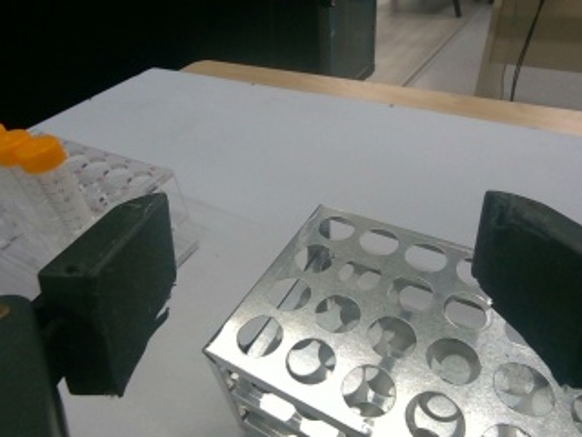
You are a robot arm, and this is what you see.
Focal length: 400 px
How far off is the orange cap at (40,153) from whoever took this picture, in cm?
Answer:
~19.4 cm
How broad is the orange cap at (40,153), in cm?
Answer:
~2.0 cm
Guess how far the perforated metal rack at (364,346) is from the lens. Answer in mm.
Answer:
~150 mm
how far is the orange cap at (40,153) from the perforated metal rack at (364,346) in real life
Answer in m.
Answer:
~0.177 m
